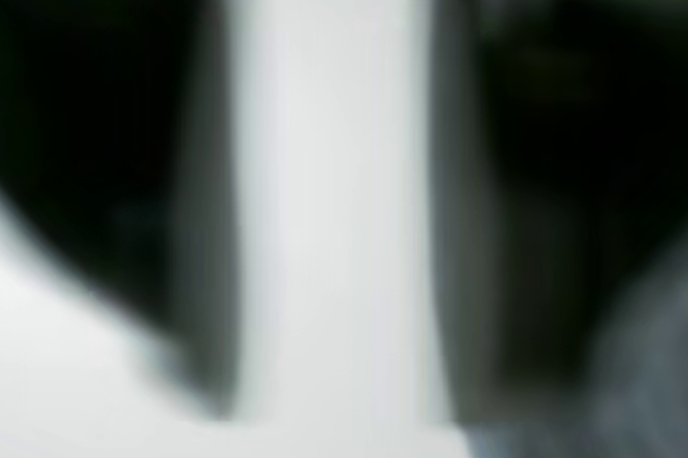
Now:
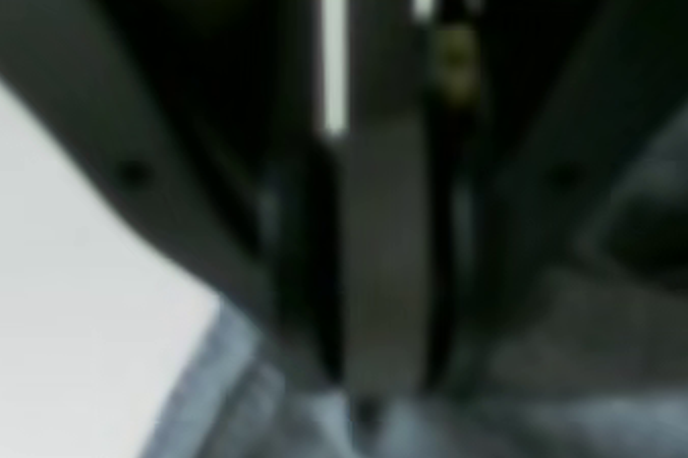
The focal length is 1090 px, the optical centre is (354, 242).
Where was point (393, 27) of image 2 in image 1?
on the gripper
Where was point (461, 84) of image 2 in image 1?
on the gripper
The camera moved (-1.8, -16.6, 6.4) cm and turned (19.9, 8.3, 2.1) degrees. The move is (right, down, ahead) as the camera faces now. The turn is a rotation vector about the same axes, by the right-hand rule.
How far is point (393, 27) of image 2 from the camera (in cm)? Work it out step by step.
In image 1: it moves with the camera, so can't triangulate
Estimated depth ≈ 9.8 cm
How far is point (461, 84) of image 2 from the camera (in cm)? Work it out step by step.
In image 1: it moves with the camera, so can't triangulate
Estimated depth ≈ 9.4 cm
